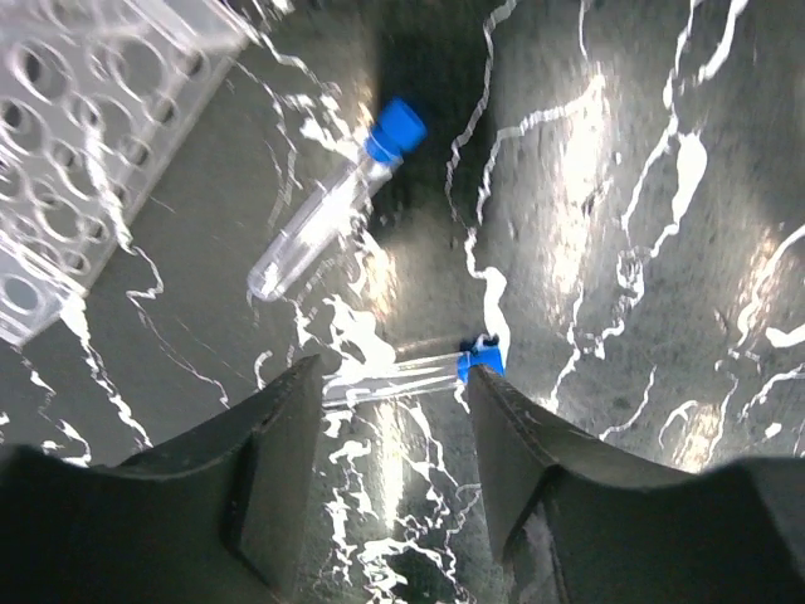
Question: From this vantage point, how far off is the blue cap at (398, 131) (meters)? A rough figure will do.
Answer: 0.15

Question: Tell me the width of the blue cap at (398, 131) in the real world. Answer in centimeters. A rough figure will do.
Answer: 2

